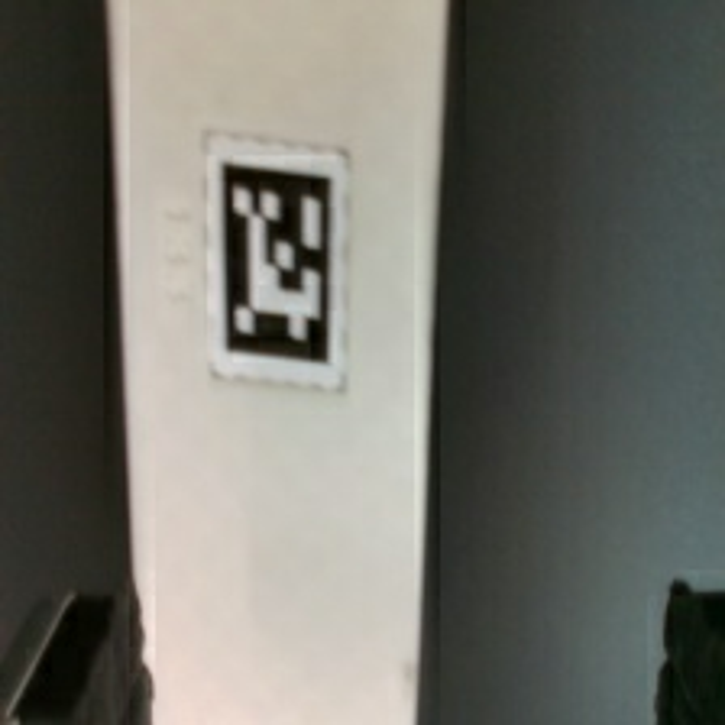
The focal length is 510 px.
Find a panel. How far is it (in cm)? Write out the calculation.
Location: (276, 357)
Endpoints: (127, 362), (428, 362)
Apparent size = 428 - 127 = 301 px
Real size ≈ 5.6 cm
Depth = focal length · real size / apparent size = 510 · 5.6 / 301 = 9.5 cm
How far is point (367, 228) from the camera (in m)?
0.091
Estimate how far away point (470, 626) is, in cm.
13.8
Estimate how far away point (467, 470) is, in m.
0.131
